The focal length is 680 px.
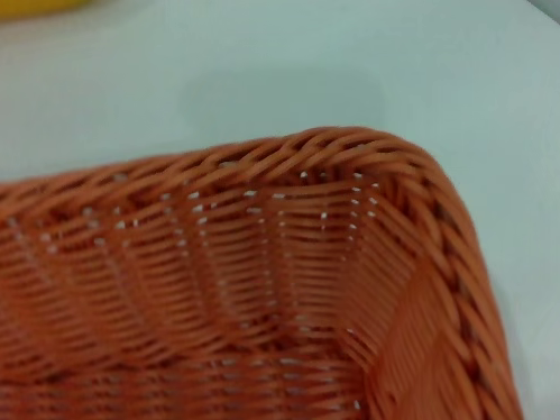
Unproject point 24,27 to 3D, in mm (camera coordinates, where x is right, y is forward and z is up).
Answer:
(-146, 399, 105)

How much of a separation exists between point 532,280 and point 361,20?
18.1cm

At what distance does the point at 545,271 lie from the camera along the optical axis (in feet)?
1.050

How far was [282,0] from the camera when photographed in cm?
40.7

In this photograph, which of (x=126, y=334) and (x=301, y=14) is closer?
(x=126, y=334)

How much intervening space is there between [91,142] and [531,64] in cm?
24.7

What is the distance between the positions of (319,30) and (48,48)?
0.154 metres

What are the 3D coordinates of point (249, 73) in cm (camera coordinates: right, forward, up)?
(-1.7, 38.3, 7.7)

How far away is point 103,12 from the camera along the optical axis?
1.323 ft

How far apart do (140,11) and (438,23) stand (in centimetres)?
17.5

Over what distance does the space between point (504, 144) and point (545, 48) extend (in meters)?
0.076

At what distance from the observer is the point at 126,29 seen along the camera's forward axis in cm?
39.7

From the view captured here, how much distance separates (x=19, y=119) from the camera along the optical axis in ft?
1.218

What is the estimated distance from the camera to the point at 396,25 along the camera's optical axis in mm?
396

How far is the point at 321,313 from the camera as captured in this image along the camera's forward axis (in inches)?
11.68

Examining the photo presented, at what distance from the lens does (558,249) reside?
32.6 centimetres

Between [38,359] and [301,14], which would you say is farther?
[301,14]

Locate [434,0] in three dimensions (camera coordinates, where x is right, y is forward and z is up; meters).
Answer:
(0.093, 0.404, 0.126)

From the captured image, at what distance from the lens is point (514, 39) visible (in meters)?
0.390

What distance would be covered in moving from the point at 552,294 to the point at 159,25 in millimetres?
260
